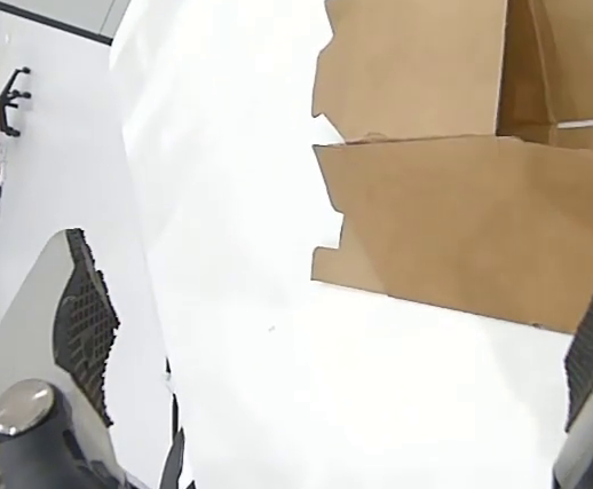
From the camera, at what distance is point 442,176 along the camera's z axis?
20.1 cm

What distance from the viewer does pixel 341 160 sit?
0.817 ft

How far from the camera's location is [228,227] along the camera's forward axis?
1.355 ft

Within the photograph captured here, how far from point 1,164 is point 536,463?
5124mm

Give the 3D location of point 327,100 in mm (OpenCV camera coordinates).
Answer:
(13, -71, 274)

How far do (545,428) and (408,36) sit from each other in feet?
0.528

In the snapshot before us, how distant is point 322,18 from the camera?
34.8 cm

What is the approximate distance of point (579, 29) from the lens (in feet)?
0.560

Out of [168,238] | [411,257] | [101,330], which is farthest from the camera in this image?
[168,238]

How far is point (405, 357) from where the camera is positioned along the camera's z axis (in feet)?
0.846

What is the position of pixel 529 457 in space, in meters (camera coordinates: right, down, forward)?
(0.086, 0.082, 0.201)

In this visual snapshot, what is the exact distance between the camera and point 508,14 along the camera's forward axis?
0.173m

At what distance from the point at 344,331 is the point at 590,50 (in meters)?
0.185

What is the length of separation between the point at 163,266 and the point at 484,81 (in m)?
0.371

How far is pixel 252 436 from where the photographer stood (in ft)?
1.167

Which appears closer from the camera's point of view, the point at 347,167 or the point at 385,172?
the point at 385,172

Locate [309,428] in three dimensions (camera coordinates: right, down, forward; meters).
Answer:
(0.006, 0.102, 0.310)

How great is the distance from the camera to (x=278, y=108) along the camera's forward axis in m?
0.378

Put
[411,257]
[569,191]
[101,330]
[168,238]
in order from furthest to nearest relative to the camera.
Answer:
[168,238] > [411,257] > [569,191] > [101,330]

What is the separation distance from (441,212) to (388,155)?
3.2cm

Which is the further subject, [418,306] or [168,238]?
[168,238]

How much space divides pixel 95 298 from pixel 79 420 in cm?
3.4

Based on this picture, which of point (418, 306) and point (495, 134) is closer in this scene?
point (495, 134)
